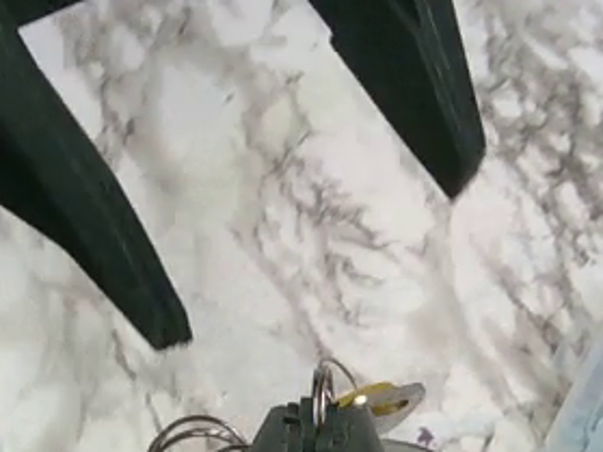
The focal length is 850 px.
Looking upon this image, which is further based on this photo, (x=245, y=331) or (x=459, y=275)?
(x=459, y=275)

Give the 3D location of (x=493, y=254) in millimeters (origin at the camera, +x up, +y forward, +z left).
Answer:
(-17, 511, -117)

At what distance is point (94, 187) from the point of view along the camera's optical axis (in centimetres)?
13.5

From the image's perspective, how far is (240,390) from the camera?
0.431 metres

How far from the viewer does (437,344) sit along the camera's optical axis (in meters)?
0.465

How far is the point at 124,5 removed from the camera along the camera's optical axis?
0.595 meters

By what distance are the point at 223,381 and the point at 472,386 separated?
0.134 meters

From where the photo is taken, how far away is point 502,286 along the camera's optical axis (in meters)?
0.496

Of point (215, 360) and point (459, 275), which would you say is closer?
point (215, 360)

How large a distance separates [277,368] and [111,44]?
0.254 m

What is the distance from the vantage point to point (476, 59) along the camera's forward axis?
619 mm

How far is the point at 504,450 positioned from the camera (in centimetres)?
42.9

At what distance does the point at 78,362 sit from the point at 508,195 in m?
0.284

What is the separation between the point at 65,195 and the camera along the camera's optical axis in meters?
0.134

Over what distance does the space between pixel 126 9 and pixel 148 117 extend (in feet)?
0.324

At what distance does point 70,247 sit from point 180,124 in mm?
397

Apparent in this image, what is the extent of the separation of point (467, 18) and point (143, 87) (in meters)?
0.252

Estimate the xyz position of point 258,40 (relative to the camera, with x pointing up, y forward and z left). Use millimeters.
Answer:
(125, 595, 28)

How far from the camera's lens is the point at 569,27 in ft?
2.169

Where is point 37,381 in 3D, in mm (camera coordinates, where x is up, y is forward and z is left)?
(-77, 419, 129)
